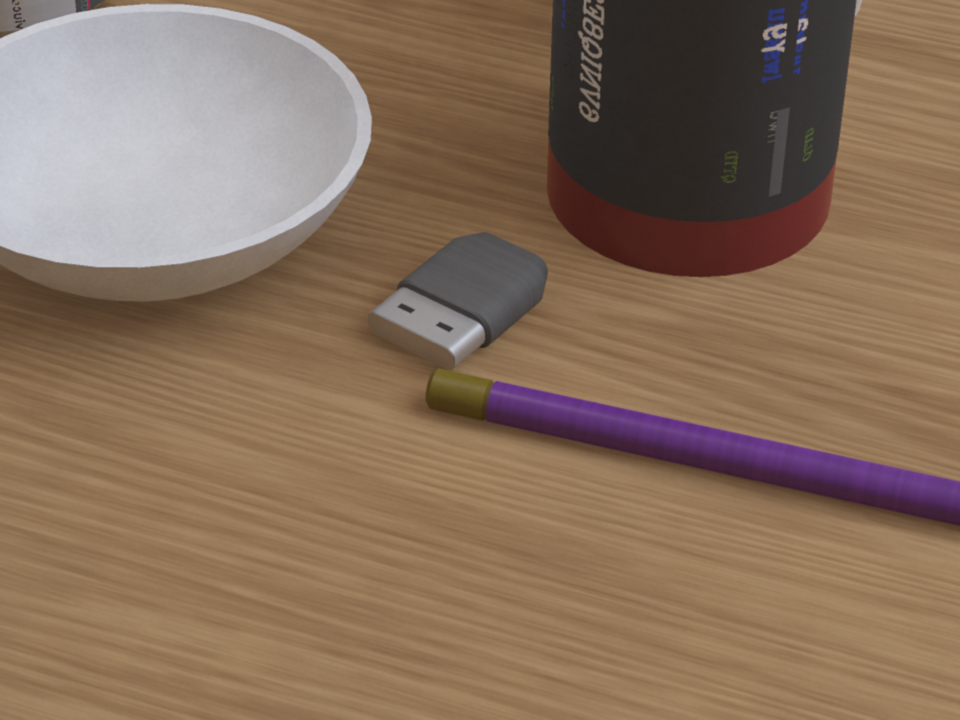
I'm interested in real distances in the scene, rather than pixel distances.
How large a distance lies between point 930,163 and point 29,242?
0.205 m

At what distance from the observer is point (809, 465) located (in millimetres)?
501

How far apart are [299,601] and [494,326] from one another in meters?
0.083

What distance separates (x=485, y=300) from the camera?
21.09 inches

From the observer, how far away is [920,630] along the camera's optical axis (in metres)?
0.478

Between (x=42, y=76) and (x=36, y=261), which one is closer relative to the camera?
(x=36, y=261)

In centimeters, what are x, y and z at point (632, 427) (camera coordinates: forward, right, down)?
(50.9, 3.0, 1.3)

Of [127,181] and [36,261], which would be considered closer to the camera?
[36,261]

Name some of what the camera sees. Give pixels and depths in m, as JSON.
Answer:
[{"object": "bowl", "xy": [168, 148], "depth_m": 0.586}]

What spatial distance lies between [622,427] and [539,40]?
0.498 ft

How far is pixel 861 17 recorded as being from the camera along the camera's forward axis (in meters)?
0.639

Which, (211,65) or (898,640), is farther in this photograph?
(211,65)

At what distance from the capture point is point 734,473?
0.506 meters

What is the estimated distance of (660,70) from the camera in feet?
1.725

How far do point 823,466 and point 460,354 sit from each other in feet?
0.260

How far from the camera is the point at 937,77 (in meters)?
0.619

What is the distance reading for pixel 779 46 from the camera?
52.3 centimetres

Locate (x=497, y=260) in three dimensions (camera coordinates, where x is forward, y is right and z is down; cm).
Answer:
(54.6, 0.4, -2.1)
